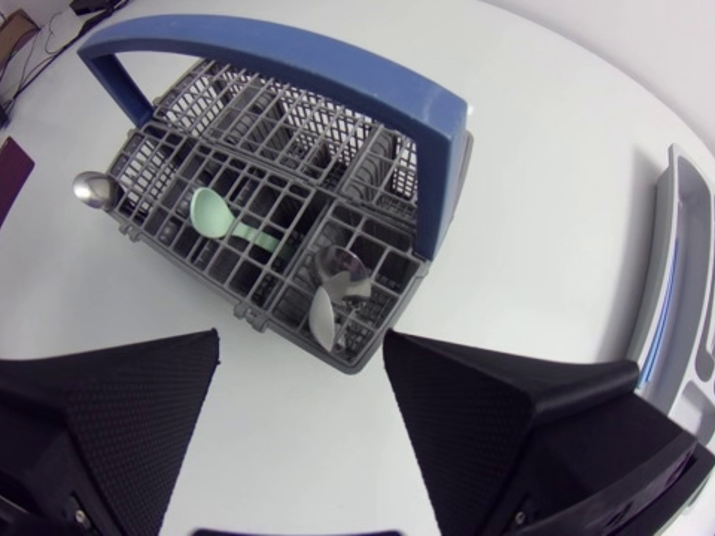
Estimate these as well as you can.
1. Is it the case that the spot at pixel <271, 393> is closer to the camera than the green spoon at <218, 218>? Reply YES or NO.
NO
2. please estimate depth for the spot at pixel <262, 49>
Report lengths in centimetres. Say it as you would aloud.
Eight centimetres
3. Please tell me the depth of the spot at pixel <81, 76> as seen from the camera. Report lengths in centimetres. Say it as you would aloud.
Forty-one centimetres
